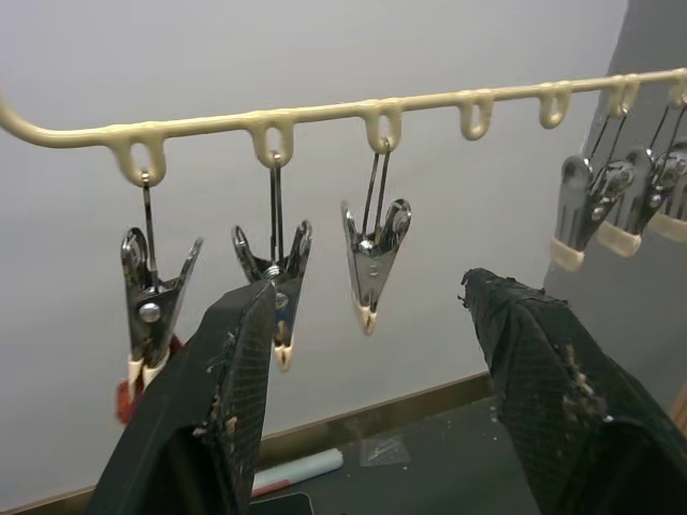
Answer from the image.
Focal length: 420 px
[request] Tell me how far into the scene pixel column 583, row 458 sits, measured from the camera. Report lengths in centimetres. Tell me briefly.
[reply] Roughly 6.2 cm from the viewpoint.
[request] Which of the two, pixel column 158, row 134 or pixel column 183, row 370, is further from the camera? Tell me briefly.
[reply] pixel column 158, row 134
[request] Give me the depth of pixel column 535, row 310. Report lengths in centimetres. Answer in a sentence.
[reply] It's roughly 7.7 cm from the lens.
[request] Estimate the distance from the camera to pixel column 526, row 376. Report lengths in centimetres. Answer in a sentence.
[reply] Its depth is about 7.4 cm.
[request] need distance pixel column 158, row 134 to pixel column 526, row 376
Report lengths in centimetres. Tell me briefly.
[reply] Roughly 14.2 cm.
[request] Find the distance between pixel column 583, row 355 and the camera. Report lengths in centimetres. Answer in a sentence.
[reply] Pixel column 583, row 355 sits about 6.6 cm away.
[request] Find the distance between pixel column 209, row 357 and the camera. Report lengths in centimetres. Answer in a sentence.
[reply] Its depth is about 6.8 cm.
